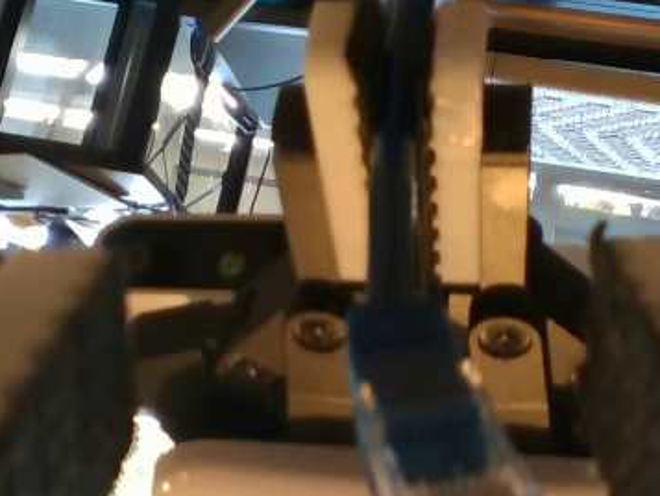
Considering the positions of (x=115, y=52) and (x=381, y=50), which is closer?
(x=381, y=50)

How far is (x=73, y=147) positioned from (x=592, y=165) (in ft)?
3.414

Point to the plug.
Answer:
(435,452)

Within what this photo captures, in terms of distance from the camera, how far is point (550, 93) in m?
2.001

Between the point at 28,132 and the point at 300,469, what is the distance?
2.484m

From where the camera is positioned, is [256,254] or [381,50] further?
[256,254]

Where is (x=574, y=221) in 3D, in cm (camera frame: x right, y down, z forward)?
(56.1, -6.2, 256.8)

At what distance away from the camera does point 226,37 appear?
69.87 inches

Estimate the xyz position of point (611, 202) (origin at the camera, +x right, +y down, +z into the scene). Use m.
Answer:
(0.643, -0.104, 2.555)

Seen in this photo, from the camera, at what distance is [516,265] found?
0.557ft

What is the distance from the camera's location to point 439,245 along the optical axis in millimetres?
168

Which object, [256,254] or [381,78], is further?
[256,254]

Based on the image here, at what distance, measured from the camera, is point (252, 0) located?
168.6 cm

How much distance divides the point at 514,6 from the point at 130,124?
0.844 m

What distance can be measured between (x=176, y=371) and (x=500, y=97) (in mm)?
78

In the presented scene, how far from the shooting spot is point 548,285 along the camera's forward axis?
180 mm

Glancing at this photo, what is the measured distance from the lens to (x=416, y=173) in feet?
0.525

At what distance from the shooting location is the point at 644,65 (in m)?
2.313
